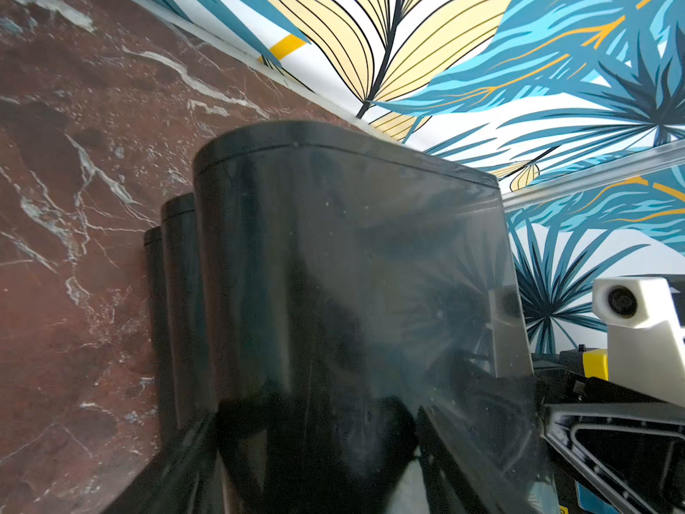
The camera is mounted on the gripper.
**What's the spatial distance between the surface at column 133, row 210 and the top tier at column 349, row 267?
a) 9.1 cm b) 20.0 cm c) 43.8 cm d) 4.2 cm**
b) 20.0 cm

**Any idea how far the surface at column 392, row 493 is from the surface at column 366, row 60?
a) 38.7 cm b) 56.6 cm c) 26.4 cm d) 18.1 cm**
a) 38.7 cm

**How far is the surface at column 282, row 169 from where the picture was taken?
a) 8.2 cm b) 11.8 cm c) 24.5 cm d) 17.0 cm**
a) 8.2 cm

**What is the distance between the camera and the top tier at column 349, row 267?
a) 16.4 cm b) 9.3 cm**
b) 9.3 cm

